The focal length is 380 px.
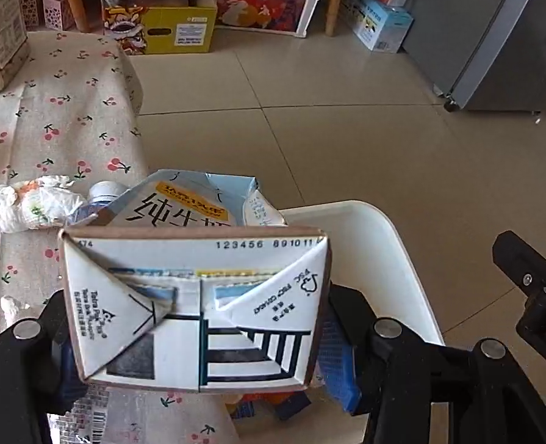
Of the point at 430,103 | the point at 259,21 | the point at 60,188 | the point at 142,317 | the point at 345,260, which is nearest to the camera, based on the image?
the point at 142,317

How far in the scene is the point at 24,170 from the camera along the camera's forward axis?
0.238 metres

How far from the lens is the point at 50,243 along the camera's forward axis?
0.221m

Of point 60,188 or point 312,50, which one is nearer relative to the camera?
point 60,188

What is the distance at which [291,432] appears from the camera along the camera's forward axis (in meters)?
0.438

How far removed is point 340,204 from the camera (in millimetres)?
381

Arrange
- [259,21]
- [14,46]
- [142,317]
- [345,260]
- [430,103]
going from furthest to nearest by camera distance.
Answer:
[430,103], [259,21], [345,260], [14,46], [142,317]

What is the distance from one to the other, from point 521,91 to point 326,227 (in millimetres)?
1163

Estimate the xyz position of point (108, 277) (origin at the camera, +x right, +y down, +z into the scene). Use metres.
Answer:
(-0.030, 0.011, 0.066)

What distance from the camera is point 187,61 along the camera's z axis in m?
0.840

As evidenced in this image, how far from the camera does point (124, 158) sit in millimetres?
280

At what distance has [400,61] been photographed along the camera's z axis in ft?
3.793

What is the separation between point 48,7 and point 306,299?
1039mm

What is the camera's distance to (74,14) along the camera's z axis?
0.744 meters

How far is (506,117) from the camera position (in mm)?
1195

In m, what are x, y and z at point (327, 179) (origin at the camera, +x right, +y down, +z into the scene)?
(0.112, -0.085, 0.767)

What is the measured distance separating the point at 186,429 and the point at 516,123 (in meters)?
1.496

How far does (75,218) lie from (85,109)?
0.144 meters

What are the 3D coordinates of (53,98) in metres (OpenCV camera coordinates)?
(-0.194, -0.106, 0.280)

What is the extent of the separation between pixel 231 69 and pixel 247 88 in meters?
0.075

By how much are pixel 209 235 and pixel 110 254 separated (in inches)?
0.76

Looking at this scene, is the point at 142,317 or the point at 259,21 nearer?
the point at 142,317

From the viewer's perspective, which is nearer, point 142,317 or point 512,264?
point 142,317
